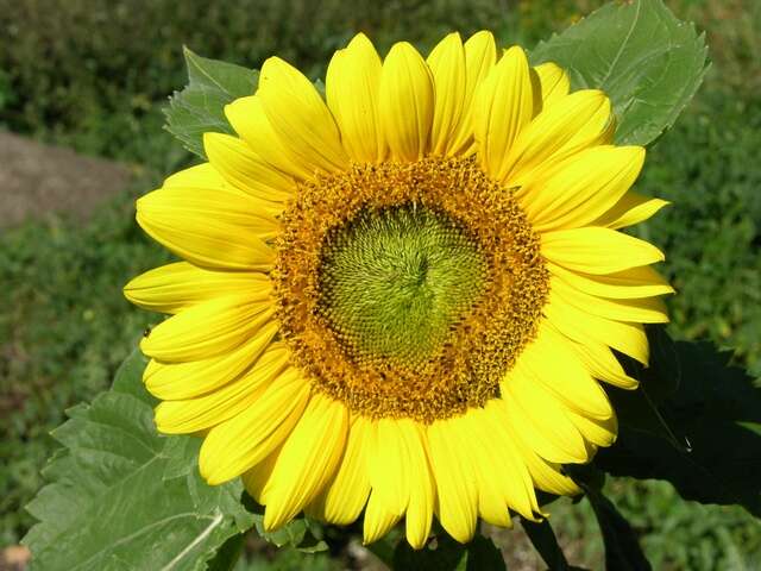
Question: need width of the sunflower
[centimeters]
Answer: about 20.3 centimeters

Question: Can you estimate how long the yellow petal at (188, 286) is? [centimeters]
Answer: about 5.2 centimeters

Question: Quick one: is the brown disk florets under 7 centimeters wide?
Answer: no

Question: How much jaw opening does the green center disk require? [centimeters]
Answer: about 6.3 centimeters

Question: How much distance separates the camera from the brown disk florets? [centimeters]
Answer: about 55.6 centimeters

